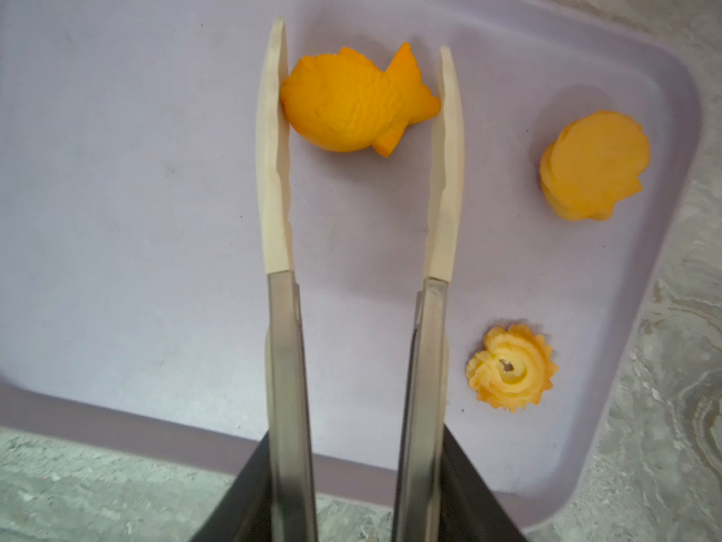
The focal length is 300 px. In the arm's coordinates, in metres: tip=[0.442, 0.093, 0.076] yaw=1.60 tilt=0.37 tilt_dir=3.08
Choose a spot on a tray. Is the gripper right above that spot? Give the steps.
Tray: pixel (107, 294)
Spot straight below the gripper: (366, 365)
Error right in the picture ≈ -0.122 m
Error up in the picture ≈ 0.034 m
Picture right, in the arm's axes = (cos(yaw), sin(yaw)) = (cos(1.60), sin(1.60)) = (-0.029, 1.000)
Picture up, in the arm's axes = (-sin(yaw), cos(yaw)) = (-1.000, -0.029)
Move = error right × picture right + error up × picture up = -0.122 × (-0.029, 1.000) + 0.034 × (-1.000, -0.029) = (-0.030, -0.123) m
Target = tip + move = (0.442, 0.093) + (-0.030, -0.123) = (0.412, -0.030) m
Distance to move = √((-0.030)² + (-0.123)²) = 0.127 m
Lined up (within 0.02 m)? 0.127 ≥ 0.02, so no
